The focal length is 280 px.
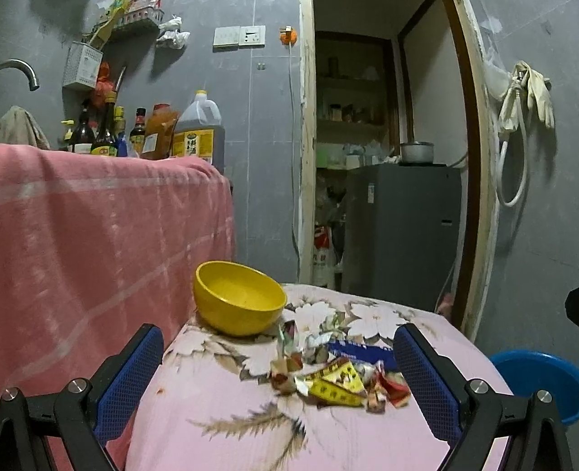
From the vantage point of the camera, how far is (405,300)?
1299mm

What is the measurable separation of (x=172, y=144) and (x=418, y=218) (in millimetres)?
1100

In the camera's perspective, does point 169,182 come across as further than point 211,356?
Yes

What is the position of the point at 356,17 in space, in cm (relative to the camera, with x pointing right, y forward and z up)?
(55.5, 166.9, 173.7)

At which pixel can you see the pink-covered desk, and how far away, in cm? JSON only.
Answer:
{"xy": [274, 463], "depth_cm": 17.2}

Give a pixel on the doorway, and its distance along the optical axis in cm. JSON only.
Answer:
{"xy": [387, 146], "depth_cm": 207.9}

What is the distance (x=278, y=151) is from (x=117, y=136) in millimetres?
485

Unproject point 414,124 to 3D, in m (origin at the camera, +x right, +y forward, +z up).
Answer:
(0.930, 1.795, 0.825)

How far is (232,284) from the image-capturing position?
0.455 metres

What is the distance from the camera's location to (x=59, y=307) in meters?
0.136

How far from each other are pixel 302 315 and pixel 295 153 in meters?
0.541

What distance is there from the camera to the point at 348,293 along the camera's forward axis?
163.9cm

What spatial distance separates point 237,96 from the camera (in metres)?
0.785

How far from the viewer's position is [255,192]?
0.833 m

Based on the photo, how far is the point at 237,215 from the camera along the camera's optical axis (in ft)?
2.759

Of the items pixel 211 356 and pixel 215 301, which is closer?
pixel 211 356

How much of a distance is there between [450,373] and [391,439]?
198 mm

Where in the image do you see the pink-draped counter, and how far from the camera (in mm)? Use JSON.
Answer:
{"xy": [48, 237], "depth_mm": 131}

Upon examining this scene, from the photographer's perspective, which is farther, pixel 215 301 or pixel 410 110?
pixel 410 110

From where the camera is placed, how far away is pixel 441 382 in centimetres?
7.0
